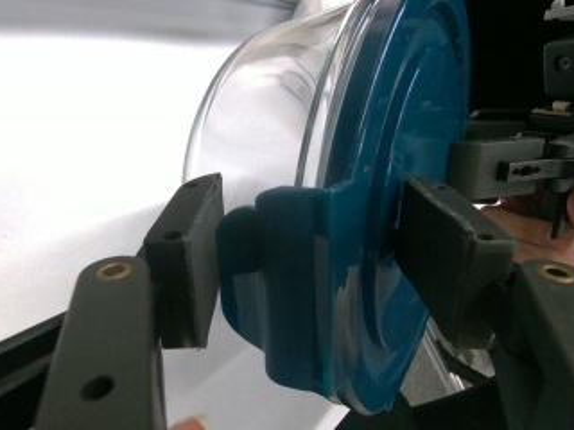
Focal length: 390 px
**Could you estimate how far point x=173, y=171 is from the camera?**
213 millimetres

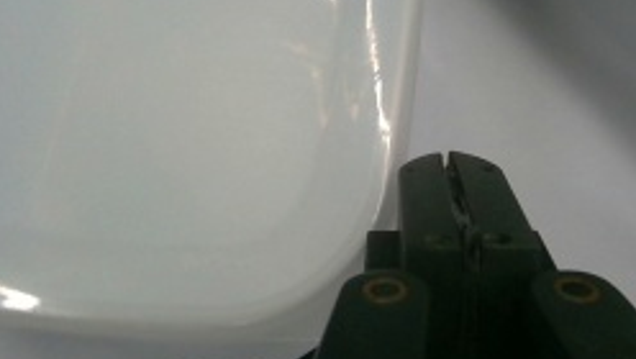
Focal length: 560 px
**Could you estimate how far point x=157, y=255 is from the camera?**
167 millimetres

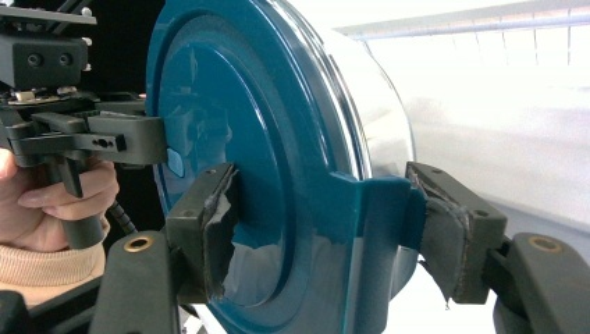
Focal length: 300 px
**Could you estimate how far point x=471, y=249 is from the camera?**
63 millimetres

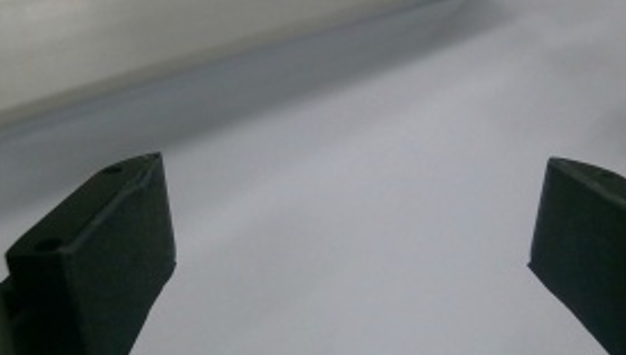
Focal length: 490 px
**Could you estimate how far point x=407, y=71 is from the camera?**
325 millimetres

